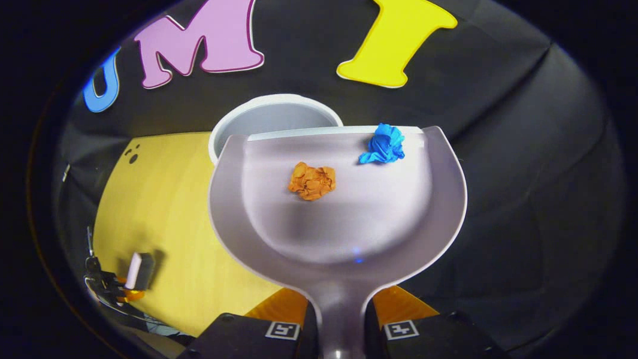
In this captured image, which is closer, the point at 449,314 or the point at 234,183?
the point at 449,314

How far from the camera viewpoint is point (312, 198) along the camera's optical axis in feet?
0.54

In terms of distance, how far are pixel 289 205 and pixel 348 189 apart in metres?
0.06

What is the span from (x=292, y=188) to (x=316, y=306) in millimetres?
109

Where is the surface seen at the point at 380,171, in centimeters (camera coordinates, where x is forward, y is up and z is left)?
(16.8, 0.9, -5.6)

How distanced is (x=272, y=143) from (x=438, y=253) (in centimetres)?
17.5

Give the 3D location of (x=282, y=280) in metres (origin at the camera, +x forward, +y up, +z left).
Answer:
(0.107, -0.073, 0.025)

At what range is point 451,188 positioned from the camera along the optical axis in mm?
128

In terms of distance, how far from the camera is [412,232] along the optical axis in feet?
0.46

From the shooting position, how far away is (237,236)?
0.424 feet

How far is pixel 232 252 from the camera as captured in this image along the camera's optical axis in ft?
0.35

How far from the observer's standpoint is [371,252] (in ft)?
0.47

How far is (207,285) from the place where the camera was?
0.30m

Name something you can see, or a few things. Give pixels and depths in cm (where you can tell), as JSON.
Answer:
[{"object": "garbage bin", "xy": [272, 115]}, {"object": "orange wad", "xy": [313, 180], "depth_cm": 16.1}, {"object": "dustpan", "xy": [338, 223], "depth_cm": 15.7}, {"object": "blue wad", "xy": [382, 144], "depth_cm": 16.4}]

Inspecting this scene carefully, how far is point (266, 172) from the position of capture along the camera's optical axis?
18.1 centimetres

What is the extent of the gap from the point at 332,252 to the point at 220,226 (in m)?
0.09

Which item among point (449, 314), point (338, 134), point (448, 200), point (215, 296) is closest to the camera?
point (449, 314)

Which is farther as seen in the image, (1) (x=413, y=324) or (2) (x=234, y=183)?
(2) (x=234, y=183)
